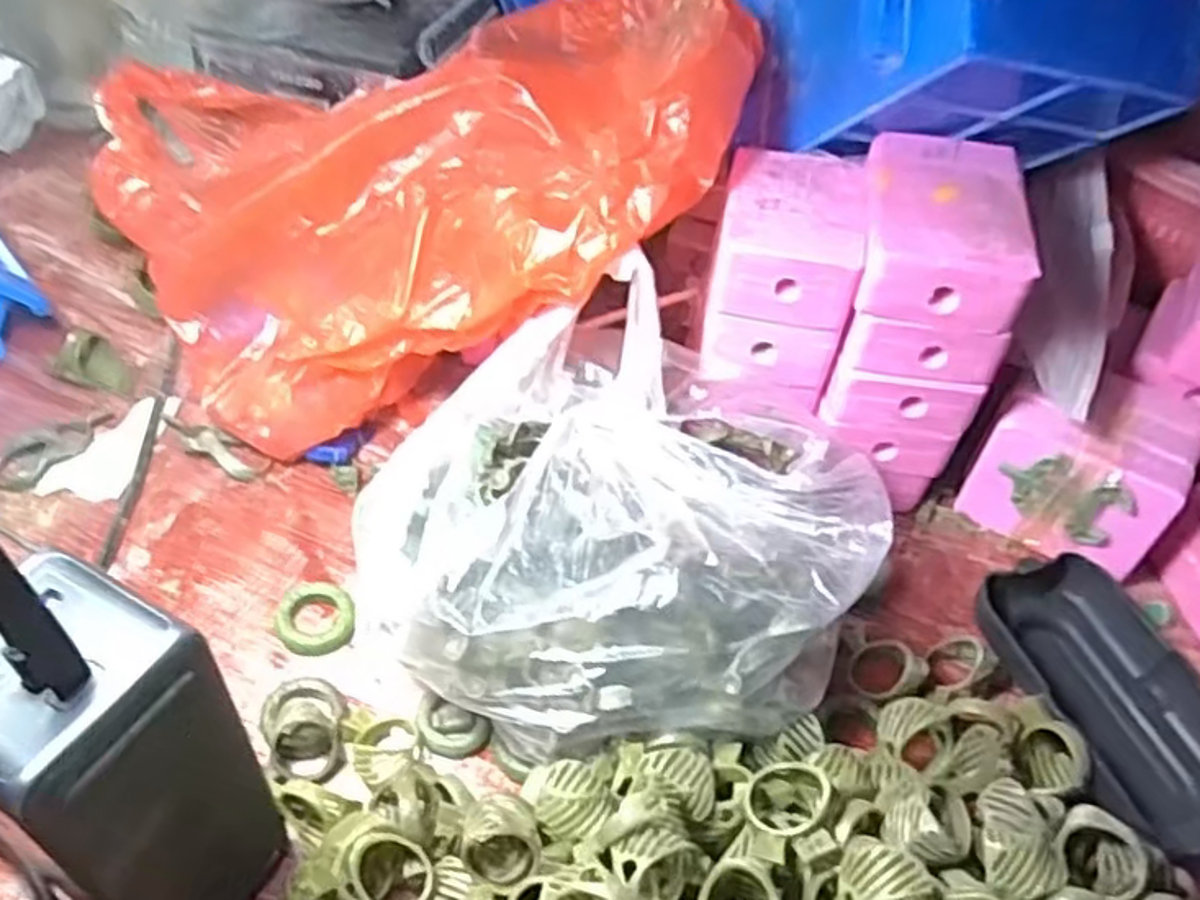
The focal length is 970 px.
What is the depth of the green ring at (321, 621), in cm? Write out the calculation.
Endpoints: (274, 620), (355, 620)
True span ≈ 3.1 cm
Span in the image = 355 - 274 = 81 px
Depth = focal length · true span / span in the image = 970 · 3.1 / 81 = 37.1 cm
